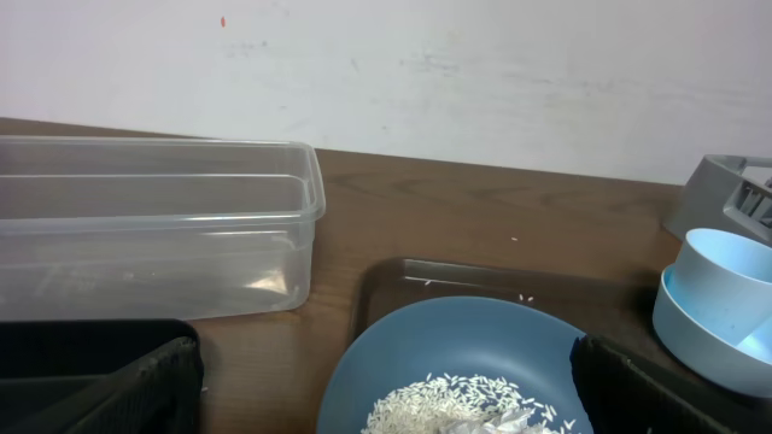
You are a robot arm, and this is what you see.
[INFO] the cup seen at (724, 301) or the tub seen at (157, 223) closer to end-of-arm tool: The tub.
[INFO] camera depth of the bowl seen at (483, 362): 297 mm.
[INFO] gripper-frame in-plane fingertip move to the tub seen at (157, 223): Left by 144 mm, down by 38 mm.
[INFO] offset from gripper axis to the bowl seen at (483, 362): Right by 72 mm, down by 158 mm.
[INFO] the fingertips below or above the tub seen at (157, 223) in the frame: Below.
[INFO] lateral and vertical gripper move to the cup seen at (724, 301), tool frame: Right by 252 mm, down by 113 mm.
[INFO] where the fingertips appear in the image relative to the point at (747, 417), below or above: Above.
